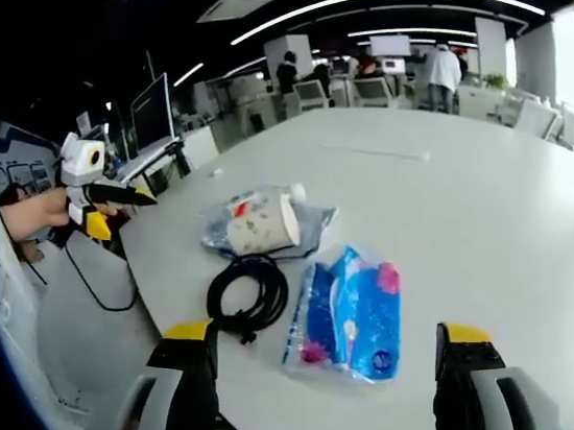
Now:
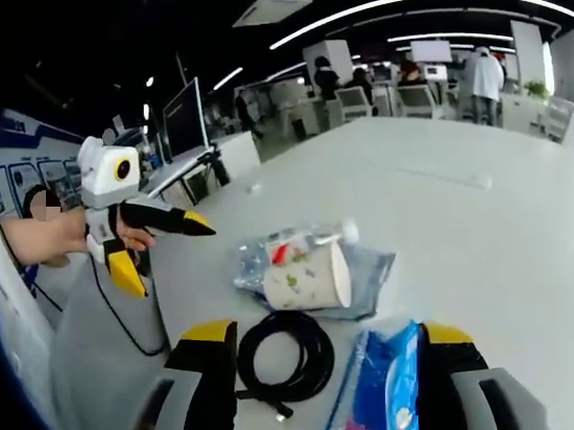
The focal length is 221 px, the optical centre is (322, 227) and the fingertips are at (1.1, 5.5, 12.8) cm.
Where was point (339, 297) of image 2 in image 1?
[289, 235]
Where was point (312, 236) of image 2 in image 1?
[267, 195]
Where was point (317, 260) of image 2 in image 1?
[270, 207]
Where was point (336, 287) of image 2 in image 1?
[286, 227]
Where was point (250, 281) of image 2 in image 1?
[216, 241]
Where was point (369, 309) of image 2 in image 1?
[314, 245]
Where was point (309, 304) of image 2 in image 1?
[265, 243]
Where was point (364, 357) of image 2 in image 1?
[313, 285]
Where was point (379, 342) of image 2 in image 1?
[324, 271]
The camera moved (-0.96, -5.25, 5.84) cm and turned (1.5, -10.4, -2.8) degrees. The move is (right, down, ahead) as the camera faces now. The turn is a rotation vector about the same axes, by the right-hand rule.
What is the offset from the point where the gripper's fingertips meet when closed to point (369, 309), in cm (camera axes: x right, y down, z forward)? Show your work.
Match in image 1: (314, 245)
Lens distortion: too large to triangulate
Estimated depth ~ 20.8 cm
Right of the camera ~ 4.7 cm
Down from the camera ~ 8.2 cm
Offset = (right, down, depth) - fingertips = (4.7, 8.2, 20.8) - (1.1, 5.5, 12.8) = (3.6, 2.7, 8.0) cm
Would the fingertips close on that exact spot? no
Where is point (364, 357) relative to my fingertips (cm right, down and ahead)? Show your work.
Match in image 1: (313, 285)
Lens distortion: too large to triangulate
Estimated depth ~ 18.3 cm
Right of the camera ~ 4.0 cm
Down from the camera ~ 12.4 cm
Offset = (right, down, depth) - fingertips = (4.0, 12.4, 18.3) - (1.1, 5.5, 12.8) = (2.9, 6.9, 5.5) cm
Would the fingertips close on that exact spot? no
